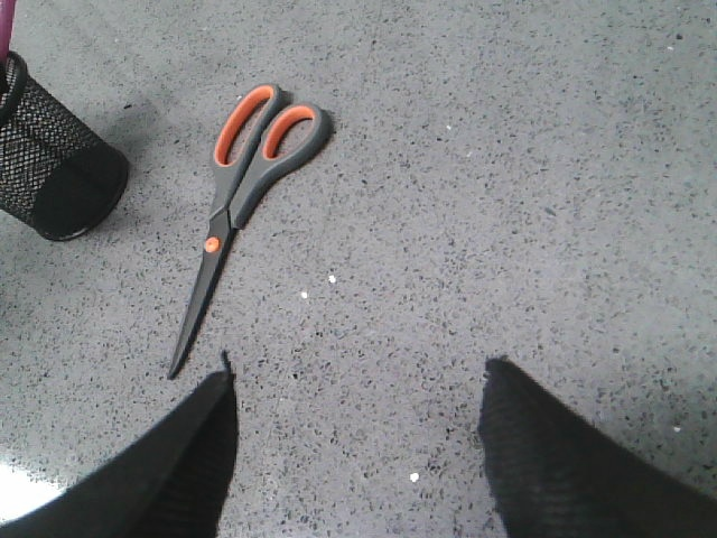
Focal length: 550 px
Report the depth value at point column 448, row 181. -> around 30.2 centimeters
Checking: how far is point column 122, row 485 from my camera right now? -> around 7.3 centimeters
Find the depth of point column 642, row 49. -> around 29.6 centimeters
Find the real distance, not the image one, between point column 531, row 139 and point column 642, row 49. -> around 7.6 centimeters
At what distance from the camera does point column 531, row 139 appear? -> around 29.5 centimeters
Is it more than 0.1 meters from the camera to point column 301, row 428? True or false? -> true
